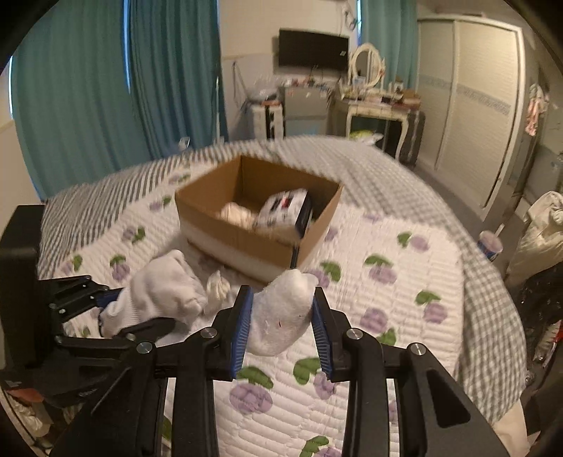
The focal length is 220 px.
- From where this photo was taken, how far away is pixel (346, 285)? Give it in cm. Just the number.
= 32.4
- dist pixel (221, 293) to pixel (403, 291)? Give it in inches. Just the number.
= 11.0
